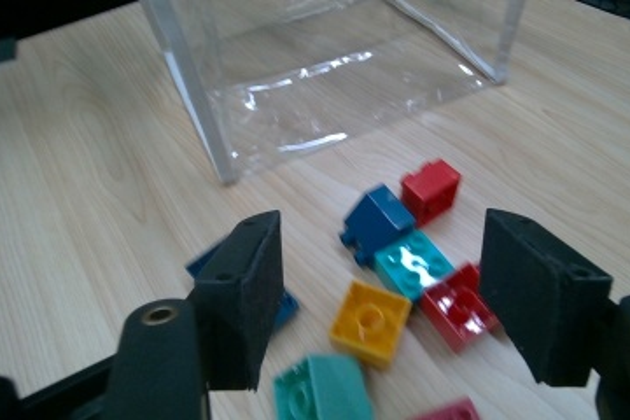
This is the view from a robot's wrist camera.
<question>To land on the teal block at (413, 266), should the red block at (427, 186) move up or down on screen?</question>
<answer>down</answer>
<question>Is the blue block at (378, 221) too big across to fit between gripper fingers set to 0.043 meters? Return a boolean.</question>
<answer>false</answer>
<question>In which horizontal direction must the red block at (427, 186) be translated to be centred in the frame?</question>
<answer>left</answer>
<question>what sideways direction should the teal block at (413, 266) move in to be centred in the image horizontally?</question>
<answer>left</answer>
